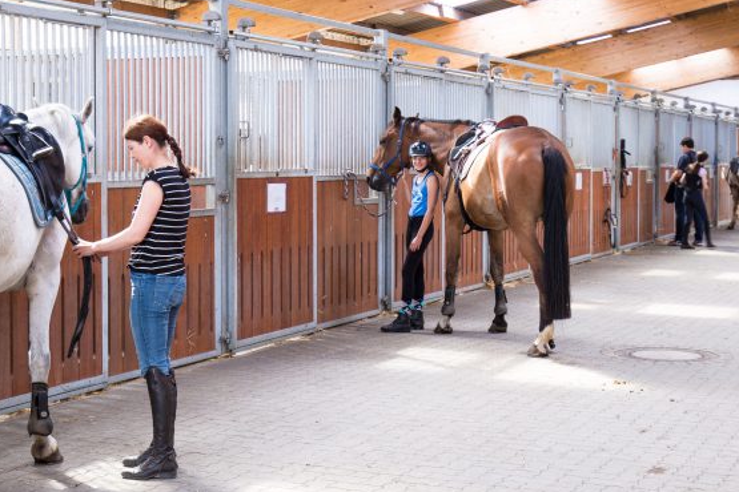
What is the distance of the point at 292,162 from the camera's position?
863cm

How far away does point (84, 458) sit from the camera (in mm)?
5011

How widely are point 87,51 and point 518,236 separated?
3.73 m

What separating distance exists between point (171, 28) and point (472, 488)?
383 cm

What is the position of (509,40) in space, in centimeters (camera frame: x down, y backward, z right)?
(-399, -2064, 269)

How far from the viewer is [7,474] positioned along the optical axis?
471 cm

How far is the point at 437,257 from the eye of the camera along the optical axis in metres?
11.2

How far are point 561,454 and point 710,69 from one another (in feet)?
88.0

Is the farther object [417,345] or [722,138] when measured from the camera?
[722,138]

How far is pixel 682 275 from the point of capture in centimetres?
1412

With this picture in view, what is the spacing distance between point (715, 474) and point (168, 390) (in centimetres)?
250

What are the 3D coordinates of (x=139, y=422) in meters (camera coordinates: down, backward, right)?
(0.96, -5.76, -1.26)

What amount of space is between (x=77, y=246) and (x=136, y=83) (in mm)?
2370

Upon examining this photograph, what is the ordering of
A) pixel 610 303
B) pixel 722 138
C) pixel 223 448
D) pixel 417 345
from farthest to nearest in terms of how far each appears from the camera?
pixel 722 138 > pixel 610 303 > pixel 417 345 > pixel 223 448

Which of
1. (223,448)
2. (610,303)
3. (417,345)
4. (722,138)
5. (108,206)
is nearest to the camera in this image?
(223,448)

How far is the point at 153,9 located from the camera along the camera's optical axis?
668 inches

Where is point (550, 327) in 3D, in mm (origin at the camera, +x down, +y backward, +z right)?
(593, -8066, 1318)

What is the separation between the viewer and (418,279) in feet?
30.0

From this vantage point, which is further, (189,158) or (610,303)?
(610,303)

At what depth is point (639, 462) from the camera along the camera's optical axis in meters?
5.26

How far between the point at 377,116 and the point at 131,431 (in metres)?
5.18

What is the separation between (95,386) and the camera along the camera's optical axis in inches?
253

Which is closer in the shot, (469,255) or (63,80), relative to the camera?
(63,80)
